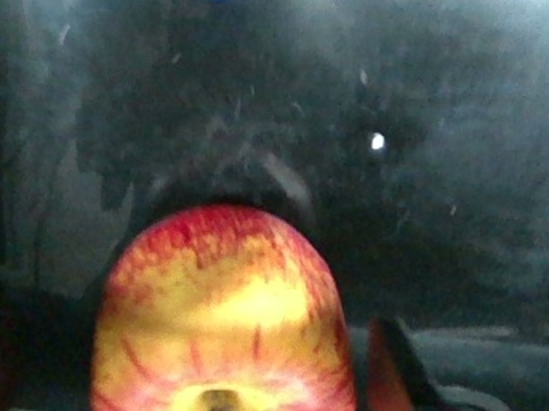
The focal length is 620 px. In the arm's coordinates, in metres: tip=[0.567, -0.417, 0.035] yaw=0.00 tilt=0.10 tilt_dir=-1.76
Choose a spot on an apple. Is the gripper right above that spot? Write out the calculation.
Apple: at (223, 373)
Where the gripper would land: (191, 351)
Offset right in the picture ≈ 0.009 m
Offset up in the picture ≈ 0.012 m (measured parallel to the ground, though from here the point appears below the landing spot)
Picture right, in the arm's axes = (cos(yaw), sin(yaw)) = (cos(0.00), sin(0.00)) = (1.000, 0.000)
Picture up, in the arm's axes = (-sin(yaw), cos(yaw)) = (0.000, 1.000)
Move = offset right * picture right + offset up * picture up = 0.009 * (1.000, 0.000) + 0.012 * (0.000, 1.000) = (0.009, 0.012) m
New position = tip + move = (0.567, -0.417) + (0.009, 0.012) = (0.576, -0.405) m
Length of the move = sqrt(0.009^2 + 0.012^2) = 0.015 m
Lined up (within 0.02 m)? 0.015 < 0.02, so yes
